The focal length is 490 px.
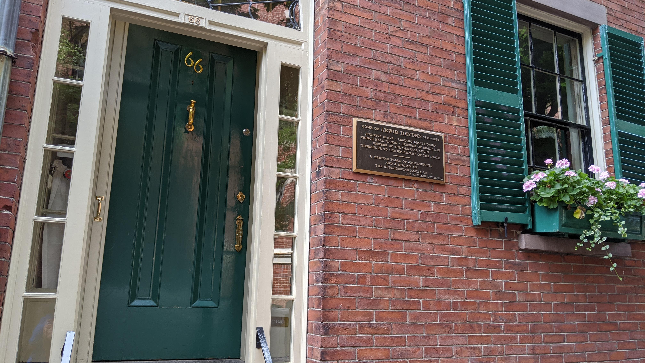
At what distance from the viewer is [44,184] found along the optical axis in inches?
110

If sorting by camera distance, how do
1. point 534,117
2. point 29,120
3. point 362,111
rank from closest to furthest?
1. point 29,120
2. point 362,111
3. point 534,117

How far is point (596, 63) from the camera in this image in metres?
4.49

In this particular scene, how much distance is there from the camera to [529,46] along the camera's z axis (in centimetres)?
433

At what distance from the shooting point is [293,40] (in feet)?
11.6

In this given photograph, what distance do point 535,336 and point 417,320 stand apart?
100cm

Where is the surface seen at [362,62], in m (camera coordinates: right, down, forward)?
(0.28, -0.83, 3.45)

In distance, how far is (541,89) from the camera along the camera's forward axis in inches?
169

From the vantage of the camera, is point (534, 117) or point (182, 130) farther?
point (534, 117)

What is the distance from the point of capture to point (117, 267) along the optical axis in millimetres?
3068

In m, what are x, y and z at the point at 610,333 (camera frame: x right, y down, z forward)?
(2.28, 1.20, 3.88)

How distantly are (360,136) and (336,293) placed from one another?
105 cm

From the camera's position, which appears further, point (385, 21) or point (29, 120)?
point (385, 21)

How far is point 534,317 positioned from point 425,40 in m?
2.21

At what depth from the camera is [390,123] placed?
3438 mm

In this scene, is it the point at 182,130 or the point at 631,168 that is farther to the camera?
the point at 631,168

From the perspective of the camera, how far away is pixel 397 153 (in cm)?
339

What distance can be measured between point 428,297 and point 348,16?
79.6 inches

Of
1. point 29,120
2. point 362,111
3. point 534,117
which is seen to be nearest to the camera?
point 29,120

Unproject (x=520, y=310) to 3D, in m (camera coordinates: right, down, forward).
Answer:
(1.44, 0.94, 3.58)

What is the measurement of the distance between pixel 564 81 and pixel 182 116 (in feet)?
11.1

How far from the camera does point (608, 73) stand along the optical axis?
437cm

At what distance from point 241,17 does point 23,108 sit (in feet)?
4.80
